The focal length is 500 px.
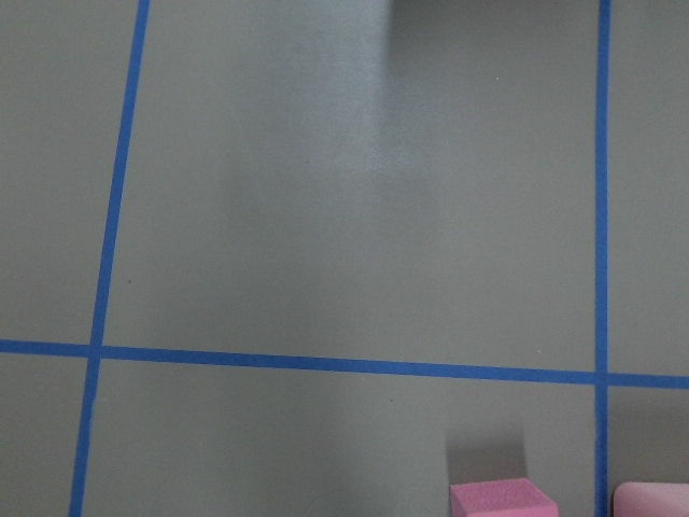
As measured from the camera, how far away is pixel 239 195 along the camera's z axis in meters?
0.412

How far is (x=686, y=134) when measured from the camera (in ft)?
1.394

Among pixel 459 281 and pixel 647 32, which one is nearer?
pixel 459 281

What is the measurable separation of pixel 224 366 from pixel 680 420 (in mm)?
367

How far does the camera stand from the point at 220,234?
16.05 inches

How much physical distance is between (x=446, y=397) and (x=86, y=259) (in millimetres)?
311

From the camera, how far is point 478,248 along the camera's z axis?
1.347 ft

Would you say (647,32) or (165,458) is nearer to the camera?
(165,458)

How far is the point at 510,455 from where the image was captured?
1.282 feet

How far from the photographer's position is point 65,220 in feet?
1.333

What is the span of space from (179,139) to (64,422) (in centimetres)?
24.3

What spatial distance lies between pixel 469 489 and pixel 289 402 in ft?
0.505

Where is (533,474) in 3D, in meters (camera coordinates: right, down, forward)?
(0.148, 0.171, 0.389)

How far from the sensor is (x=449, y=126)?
0.422 m

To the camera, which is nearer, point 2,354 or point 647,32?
point 2,354

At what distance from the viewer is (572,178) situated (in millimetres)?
419

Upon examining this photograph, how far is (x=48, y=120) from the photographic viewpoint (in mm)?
417

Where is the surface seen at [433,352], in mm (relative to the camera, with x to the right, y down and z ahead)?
(71, 77, 399)

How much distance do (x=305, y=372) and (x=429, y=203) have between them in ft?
0.562

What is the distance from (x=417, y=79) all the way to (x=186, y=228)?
0.232 m

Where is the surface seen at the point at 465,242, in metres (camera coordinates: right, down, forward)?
(0.100, -0.011, 0.411)
